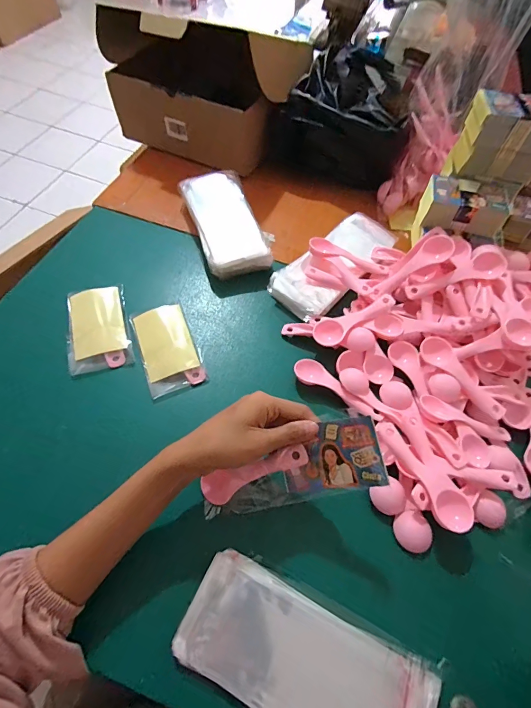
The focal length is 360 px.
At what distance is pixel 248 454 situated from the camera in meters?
0.294

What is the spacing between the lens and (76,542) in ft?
0.890

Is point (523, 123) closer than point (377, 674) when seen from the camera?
No

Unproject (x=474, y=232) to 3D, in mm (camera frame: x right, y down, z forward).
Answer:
(270, -156, 464)

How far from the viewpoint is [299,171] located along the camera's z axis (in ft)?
1.972

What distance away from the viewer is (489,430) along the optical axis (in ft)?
1.328

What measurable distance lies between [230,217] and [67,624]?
0.474m

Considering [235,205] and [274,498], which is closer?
[274,498]

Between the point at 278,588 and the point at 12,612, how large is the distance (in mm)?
198

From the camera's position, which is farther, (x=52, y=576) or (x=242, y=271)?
(x=242, y=271)

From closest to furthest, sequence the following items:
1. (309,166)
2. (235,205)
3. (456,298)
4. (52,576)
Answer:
(52,576), (456,298), (235,205), (309,166)

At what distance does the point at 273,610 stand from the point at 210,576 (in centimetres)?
6.1

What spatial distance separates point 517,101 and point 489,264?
0.627 ft

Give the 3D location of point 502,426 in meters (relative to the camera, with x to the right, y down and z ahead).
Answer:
(0.275, 0.084, 0.418)

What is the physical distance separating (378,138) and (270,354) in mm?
384

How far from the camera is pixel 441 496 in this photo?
339mm

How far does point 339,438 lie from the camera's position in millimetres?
306

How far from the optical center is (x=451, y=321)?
0.432 m

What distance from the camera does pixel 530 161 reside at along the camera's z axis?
17.48 inches

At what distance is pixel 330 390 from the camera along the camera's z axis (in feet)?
1.358

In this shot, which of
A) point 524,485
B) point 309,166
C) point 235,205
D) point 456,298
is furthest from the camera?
point 309,166

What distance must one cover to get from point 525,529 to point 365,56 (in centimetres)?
72.3

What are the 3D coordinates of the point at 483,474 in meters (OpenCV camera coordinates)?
(0.217, 0.120, 0.359)
